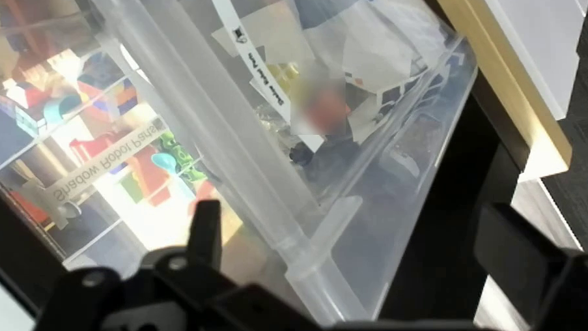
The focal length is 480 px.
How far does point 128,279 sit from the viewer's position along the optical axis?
11.3cm

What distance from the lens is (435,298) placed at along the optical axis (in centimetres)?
32.2

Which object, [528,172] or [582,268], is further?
[528,172]

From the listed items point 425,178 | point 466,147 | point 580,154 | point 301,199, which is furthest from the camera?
point 580,154

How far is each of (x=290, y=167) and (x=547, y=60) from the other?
40.8 centimetres

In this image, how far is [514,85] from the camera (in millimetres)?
436

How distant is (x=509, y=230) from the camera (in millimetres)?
146

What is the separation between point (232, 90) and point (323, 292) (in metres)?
0.084

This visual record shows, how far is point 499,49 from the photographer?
42.9cm

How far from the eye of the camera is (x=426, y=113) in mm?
338

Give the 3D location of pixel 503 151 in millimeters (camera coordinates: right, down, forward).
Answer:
(179, -12, 424)

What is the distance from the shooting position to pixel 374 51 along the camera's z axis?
35.6 cm

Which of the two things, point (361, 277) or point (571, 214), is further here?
point (571, 214)

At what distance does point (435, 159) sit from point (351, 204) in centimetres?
12.3

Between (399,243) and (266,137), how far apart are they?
10.7cm

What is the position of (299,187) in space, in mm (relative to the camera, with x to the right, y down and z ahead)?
(2, 9, 197)

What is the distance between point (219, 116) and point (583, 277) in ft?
0.385

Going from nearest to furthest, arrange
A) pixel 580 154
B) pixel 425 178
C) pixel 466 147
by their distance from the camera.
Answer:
pixel 425 178, pixel 466 147, pixel 580 154

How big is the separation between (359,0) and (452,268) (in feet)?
0.665

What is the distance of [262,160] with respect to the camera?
0.183m

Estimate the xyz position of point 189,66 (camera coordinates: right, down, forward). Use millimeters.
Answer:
(-37, -35, 167)

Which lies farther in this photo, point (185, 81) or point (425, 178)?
point (425, 178)

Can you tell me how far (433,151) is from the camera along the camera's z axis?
0.315 metres
